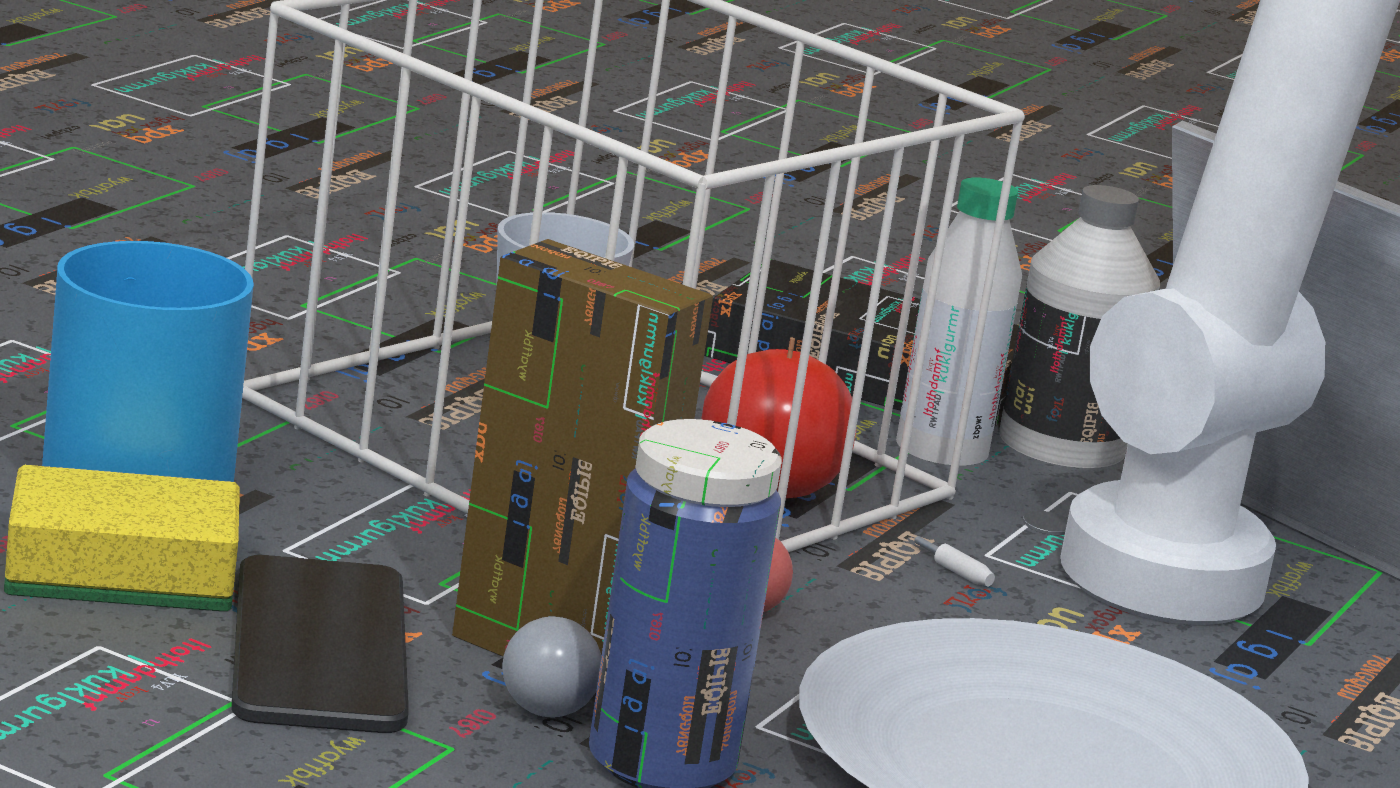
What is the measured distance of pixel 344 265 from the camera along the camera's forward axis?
6.355 ft

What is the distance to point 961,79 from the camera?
98.39 inches

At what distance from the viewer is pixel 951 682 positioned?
1.52 meters

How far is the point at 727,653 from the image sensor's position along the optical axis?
1375 millimetres

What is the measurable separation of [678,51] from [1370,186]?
0.51 meters

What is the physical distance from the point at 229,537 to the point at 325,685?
9.7cm

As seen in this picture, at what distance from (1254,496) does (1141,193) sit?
1.803 feet

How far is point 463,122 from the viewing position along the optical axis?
1.79 meters

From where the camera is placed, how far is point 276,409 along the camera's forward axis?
1.71 m

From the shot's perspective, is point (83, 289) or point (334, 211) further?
point (334, 211)

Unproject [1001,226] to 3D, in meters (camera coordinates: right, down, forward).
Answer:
(0.150, -0.084, 1.686)

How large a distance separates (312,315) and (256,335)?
0.14 meters

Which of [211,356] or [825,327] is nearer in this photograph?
[211,356]

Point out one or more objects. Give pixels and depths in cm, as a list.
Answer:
- plug (959, 562): 164.5 cm
- sponge (122, 538): 147.8 cm

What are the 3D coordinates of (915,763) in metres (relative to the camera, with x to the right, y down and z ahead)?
(0.092, 0.158, 1.448)

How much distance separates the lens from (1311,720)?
5.097 ft

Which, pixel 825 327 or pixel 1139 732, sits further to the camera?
pixel 825 327

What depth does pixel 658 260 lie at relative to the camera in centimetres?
202.3
